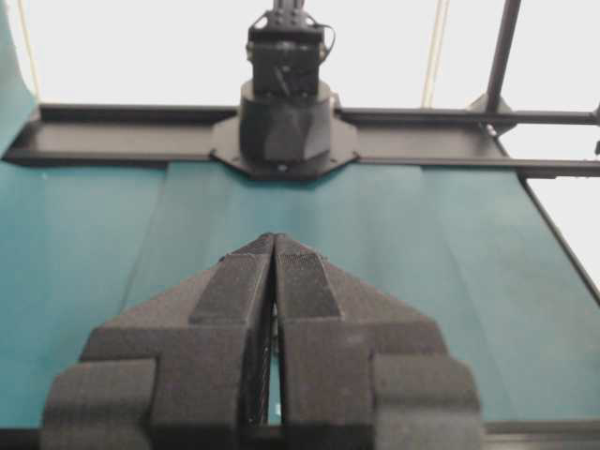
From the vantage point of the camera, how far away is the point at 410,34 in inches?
44.85

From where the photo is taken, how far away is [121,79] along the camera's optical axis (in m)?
1.122

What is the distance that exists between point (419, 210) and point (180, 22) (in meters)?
0.626

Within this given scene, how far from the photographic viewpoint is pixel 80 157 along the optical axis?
762 mm

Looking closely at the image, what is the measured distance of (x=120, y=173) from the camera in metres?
0.744

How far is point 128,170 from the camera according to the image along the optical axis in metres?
0.753

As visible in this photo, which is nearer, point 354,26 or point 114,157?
point 114,157

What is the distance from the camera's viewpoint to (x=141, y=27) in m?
1.078

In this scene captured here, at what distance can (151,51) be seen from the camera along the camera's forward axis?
109.8 cm

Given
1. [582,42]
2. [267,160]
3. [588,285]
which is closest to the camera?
[588,285]

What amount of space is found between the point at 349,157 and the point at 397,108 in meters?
0.191

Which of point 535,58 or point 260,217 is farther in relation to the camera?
point 535,58

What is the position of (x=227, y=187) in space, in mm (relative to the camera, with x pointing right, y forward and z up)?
(-74, 716, 41)

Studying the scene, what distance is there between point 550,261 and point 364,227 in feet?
0.632

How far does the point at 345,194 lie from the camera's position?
0.706 metres

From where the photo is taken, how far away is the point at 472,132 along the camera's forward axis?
2.878ft

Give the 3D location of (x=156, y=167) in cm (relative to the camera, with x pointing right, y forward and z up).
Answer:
(-17.0, 76.4, 6.9)

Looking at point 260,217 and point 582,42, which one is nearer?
point 260,217

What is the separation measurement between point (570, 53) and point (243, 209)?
2.218 ft

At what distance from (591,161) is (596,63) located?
329mm

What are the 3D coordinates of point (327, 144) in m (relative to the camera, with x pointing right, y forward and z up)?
(0.050, 0.768, 0.098)

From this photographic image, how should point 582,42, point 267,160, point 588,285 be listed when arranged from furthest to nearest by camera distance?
1. point 582,42
2. point 267,160
3. point 588,285

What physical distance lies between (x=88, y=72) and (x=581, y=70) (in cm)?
88.3
